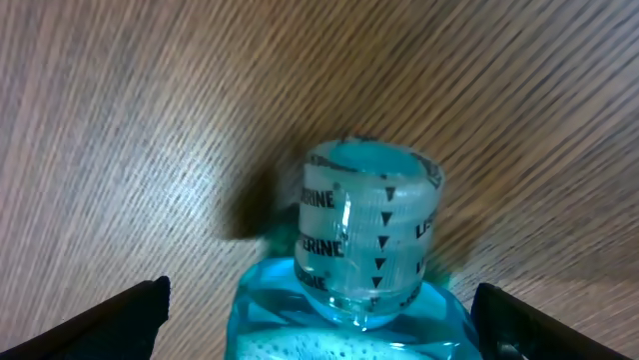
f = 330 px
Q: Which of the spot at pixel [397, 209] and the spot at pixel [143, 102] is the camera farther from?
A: The spot at pixel [143, 102]
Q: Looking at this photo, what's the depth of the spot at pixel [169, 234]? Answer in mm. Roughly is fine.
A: 118 mm
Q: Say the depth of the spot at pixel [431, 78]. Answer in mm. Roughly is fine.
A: 84 mm
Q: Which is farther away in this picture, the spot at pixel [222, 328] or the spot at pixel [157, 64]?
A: The spot at pixel [222, 328]
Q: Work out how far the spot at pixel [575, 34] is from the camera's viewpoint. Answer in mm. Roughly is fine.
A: 76 mm
